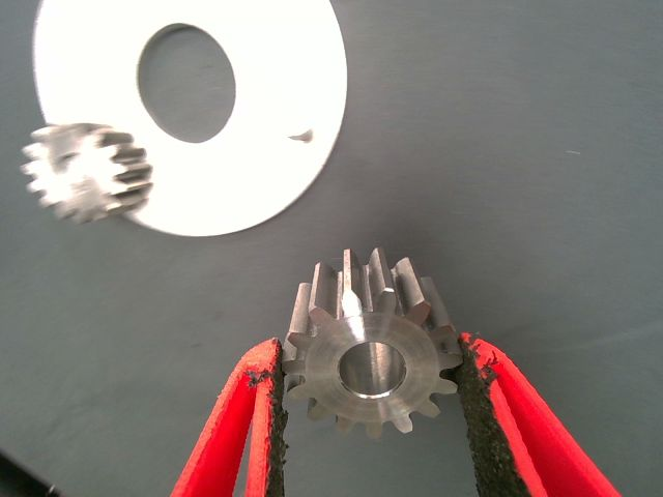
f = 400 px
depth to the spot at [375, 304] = 86 millimetres
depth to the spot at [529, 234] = 185 millimetres
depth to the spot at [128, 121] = 178 millimetres
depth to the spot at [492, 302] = 196 millimetres
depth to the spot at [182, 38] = 171 millimetres
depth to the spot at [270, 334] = 211 millimetres
